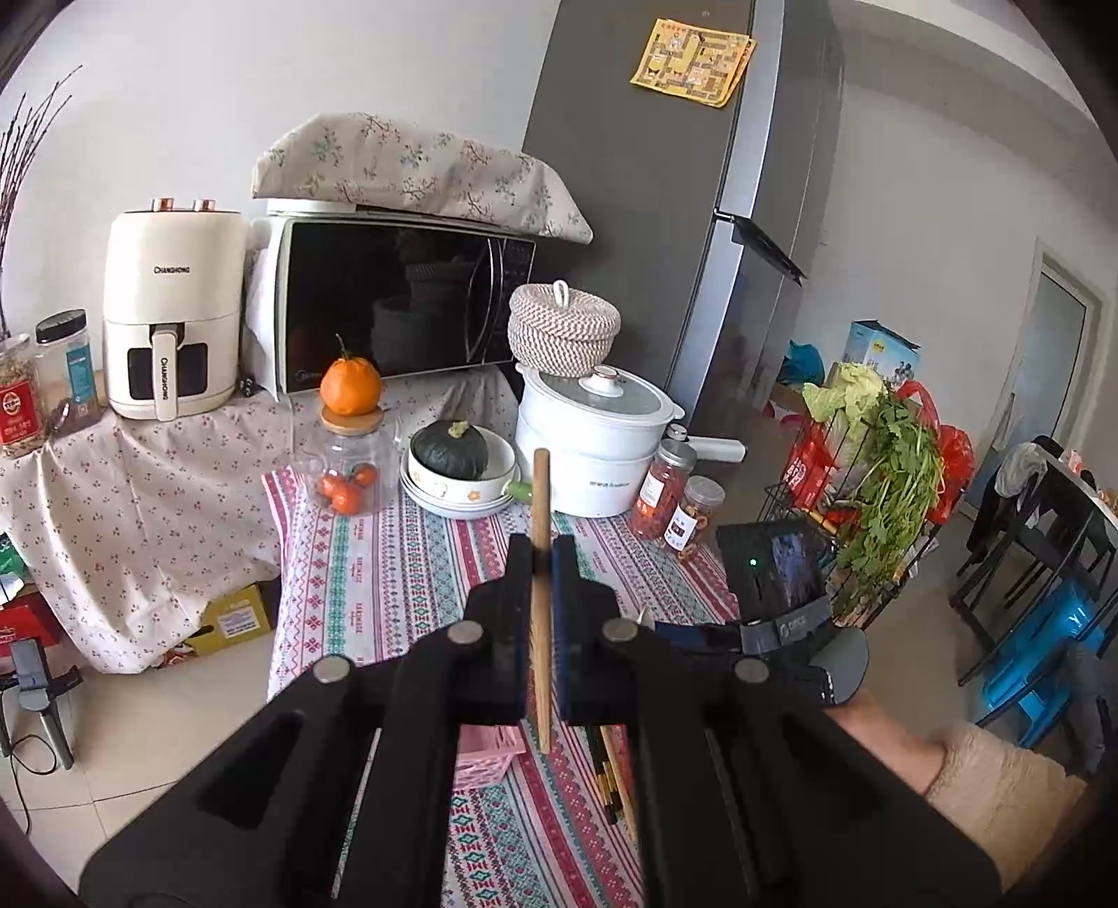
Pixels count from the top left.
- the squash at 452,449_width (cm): 10
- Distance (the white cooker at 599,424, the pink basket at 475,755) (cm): 41
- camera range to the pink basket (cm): 22
